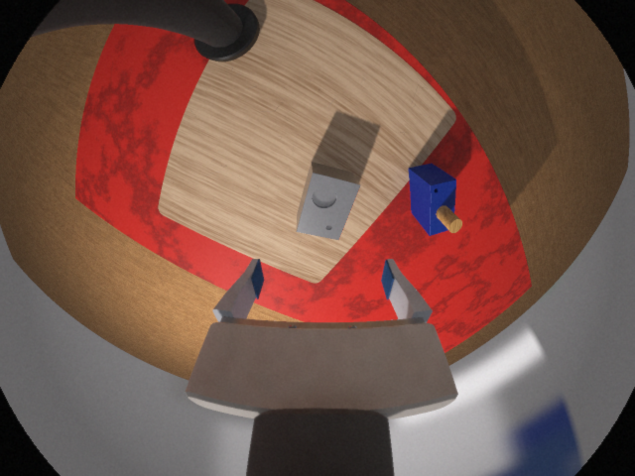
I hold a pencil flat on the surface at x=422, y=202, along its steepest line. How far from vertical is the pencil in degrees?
0 degrees.
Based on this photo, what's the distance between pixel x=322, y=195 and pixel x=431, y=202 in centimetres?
15 centimetres.
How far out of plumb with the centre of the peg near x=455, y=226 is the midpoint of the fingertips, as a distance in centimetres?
19 centimetres.
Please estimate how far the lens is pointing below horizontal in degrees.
54 degrees.
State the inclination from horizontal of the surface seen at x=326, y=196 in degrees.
0 degrees.
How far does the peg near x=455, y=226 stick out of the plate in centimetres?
4 centimetres.
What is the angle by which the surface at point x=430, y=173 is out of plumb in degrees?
0 degrees.
